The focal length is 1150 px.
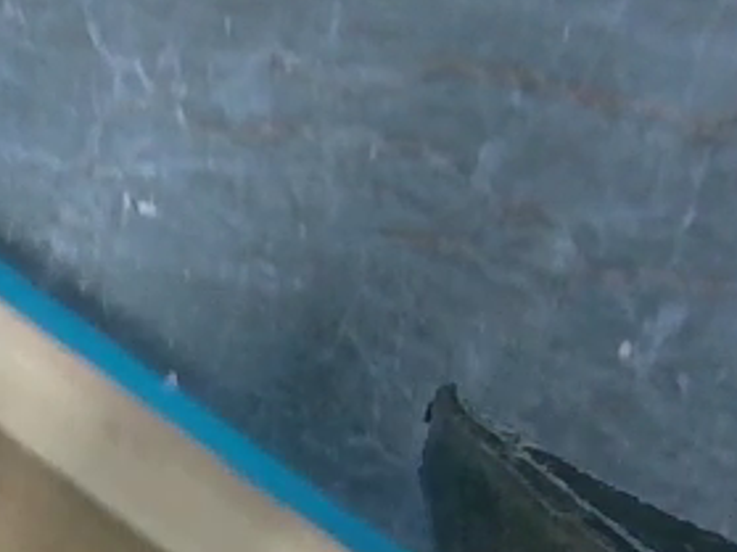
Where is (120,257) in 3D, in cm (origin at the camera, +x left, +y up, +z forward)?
(3.7, 0.3, 16.8)

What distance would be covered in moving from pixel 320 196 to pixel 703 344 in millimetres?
55

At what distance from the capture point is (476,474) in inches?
5.08

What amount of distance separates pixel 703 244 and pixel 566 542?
7.2 centimetres

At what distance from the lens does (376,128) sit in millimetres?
166

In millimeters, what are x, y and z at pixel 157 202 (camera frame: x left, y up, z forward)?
(32, 11, 168)

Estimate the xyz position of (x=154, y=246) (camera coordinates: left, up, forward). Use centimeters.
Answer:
(3.2, 0.4, 16.8)

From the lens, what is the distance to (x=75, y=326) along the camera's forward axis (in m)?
0.165

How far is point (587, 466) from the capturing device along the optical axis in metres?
0.166

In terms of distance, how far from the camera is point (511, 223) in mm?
166

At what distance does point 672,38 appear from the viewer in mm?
165

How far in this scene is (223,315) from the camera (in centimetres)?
16.7

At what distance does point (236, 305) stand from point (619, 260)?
0.174ft

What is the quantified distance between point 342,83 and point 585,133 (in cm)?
3.4

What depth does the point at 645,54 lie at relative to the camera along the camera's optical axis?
165 mm

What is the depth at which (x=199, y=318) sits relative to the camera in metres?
0.168
